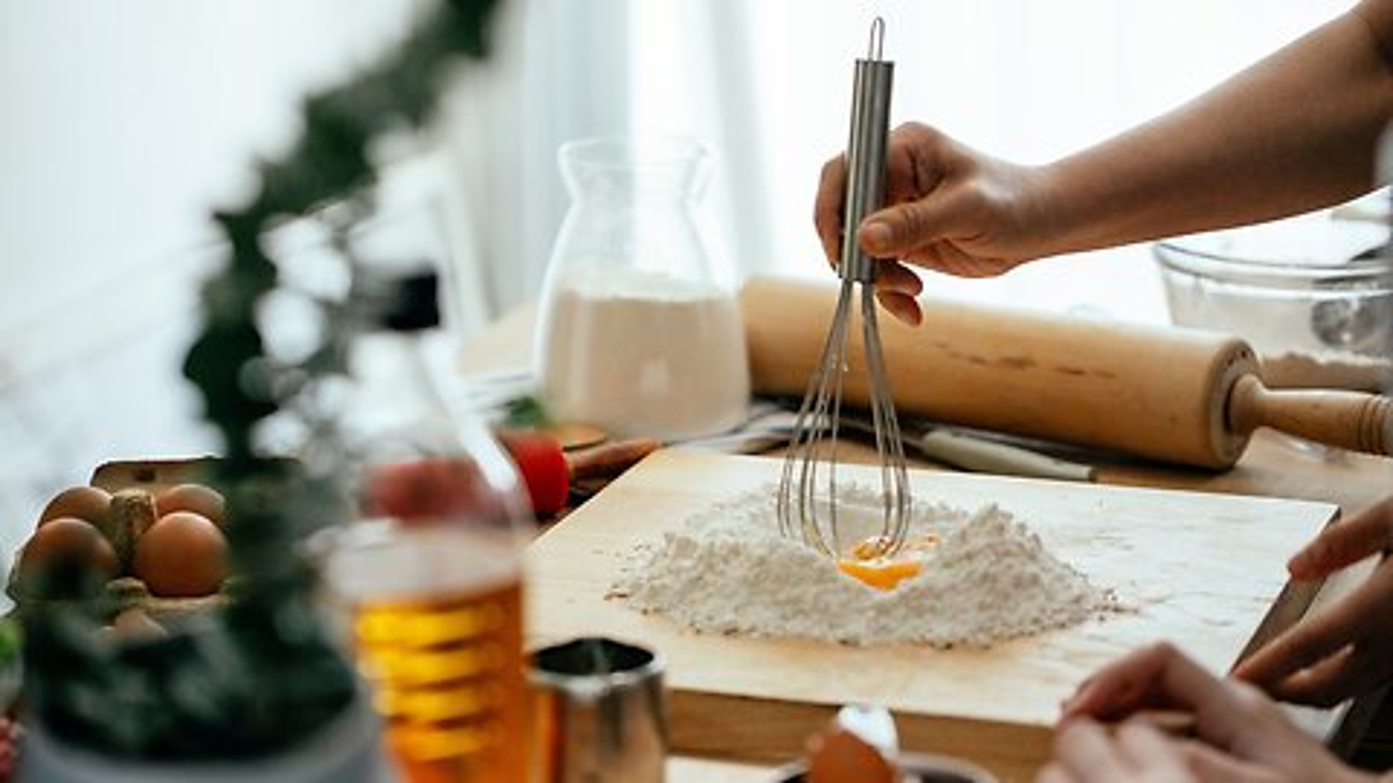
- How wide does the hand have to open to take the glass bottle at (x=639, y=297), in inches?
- 4.4 in
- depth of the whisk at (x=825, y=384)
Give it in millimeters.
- 1764 mm
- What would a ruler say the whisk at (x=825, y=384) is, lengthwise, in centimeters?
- 28.4 cm
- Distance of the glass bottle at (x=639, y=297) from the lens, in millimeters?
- 2023 mm
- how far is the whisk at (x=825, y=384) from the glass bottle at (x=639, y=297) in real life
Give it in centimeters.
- 28.3 cm
